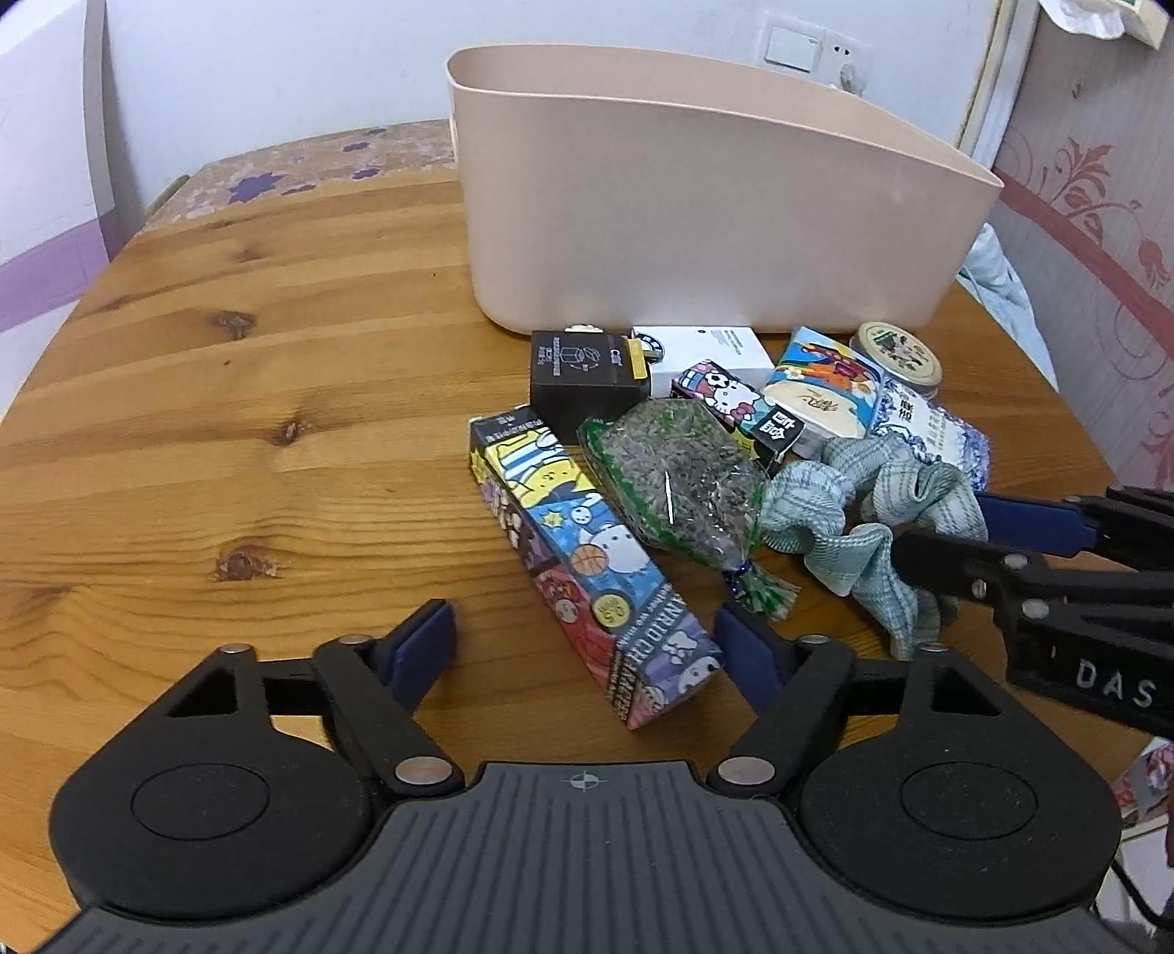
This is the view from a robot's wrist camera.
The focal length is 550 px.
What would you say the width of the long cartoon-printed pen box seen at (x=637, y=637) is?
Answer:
3.4 cm
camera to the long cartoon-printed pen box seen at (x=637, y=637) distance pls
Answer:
14.3 cm
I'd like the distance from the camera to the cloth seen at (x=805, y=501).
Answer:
17.8 cm
